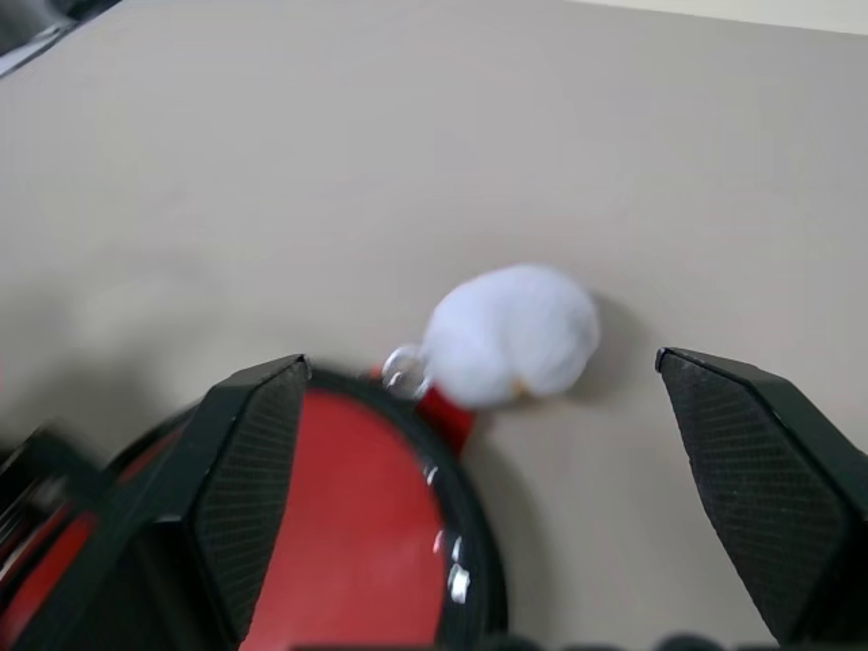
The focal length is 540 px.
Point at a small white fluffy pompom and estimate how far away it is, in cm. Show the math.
Pixel: (511, 332)
Endpoints: (417, 353), (598, 317)
Size in the image = sqrt((598 - 417)**2 + (353 - 317)**2) = 185 px
Actual size ~ 7.4 cm
Depth = focal length * actual size / size in the image = 540 * 7.4 / 185 = 21.6 cm
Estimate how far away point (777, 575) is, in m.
0.070
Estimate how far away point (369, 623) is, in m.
0.172
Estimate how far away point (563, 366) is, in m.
0.194
